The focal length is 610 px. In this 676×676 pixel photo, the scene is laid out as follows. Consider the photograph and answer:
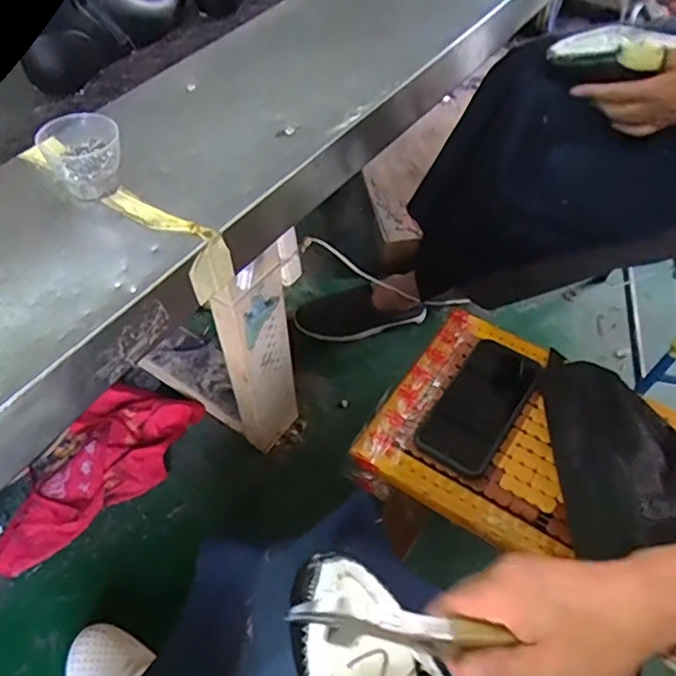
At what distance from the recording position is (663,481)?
1.857ft

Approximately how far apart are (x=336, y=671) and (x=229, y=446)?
79.9 cm

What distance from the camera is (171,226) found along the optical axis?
1.638 ft

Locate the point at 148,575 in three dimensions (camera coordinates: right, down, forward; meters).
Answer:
(-0.315, 0.397, 1.021)

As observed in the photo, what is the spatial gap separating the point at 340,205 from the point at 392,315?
35.8 centimetres

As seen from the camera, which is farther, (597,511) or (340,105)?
(340,105)

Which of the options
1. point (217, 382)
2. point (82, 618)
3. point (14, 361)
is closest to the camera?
point (14, 361)

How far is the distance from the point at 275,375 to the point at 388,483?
0.396 metres

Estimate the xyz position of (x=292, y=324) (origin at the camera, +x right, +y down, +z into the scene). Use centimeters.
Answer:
(-10.0, -3.0, 134.3)

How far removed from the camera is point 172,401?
3.806 feet

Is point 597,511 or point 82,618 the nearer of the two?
point 597,511

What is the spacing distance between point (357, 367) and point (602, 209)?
24.89 inches

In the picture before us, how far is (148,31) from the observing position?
748 mm

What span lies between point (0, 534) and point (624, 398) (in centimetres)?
102.2

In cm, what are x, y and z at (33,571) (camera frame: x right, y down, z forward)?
(-51.9, 39.7, 104.1)

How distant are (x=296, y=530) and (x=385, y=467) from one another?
1.899 feet

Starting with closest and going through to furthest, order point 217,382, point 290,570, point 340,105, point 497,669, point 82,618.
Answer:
1. point 497,669
2. point 290,570
3. point 340,105
4. point 82,618
5. point 217,382

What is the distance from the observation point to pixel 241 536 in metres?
1.130

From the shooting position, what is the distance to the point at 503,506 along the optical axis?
60.7 centimetres

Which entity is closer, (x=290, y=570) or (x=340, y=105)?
(x=290, y=570)

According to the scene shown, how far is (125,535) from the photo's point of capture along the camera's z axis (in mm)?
1069

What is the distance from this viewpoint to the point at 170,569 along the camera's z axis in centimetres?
102.7

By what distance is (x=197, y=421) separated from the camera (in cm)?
116.2
